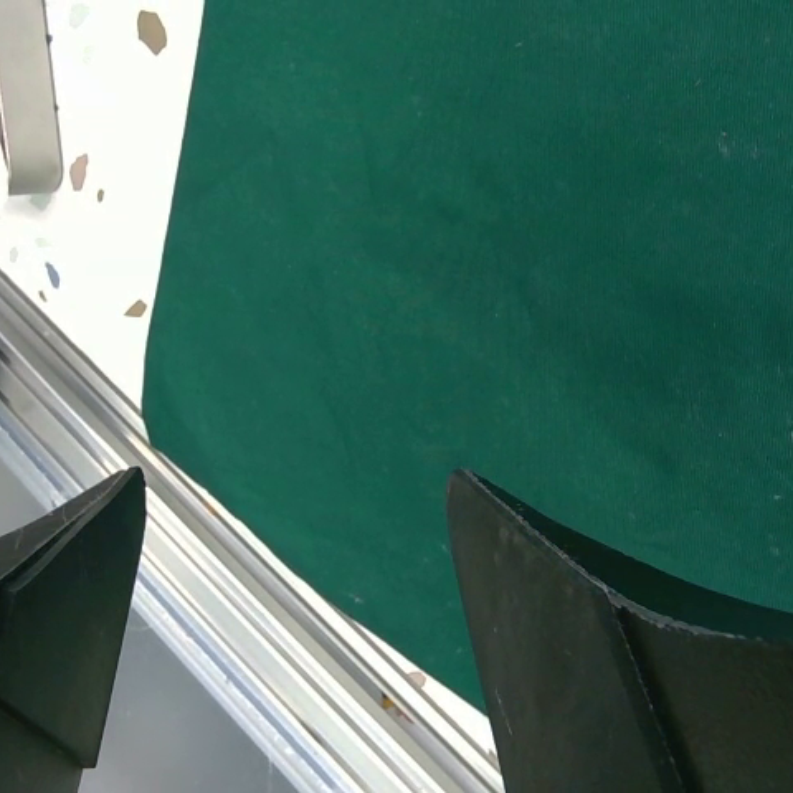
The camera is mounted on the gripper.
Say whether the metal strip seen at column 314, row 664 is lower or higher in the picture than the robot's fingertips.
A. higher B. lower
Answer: B
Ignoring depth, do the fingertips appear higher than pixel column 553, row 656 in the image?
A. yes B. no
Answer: A
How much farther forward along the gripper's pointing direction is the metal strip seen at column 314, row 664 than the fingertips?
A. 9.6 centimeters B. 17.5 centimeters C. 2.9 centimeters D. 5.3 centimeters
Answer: C
